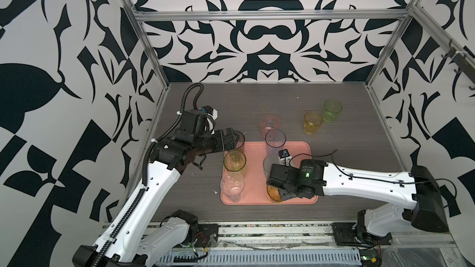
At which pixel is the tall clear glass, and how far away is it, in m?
(233, 187), 0.848 m
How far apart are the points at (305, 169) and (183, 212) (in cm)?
43.3
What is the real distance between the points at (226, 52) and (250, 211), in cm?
76.0
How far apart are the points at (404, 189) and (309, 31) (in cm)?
81.1
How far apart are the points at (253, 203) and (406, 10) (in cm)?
104.8
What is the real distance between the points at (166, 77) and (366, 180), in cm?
114.8
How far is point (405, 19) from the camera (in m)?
0.964
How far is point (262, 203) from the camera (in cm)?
81.9
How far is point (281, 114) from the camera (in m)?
1.102
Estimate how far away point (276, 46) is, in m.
1.109
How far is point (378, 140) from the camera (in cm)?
101.7
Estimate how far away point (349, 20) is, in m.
1.002
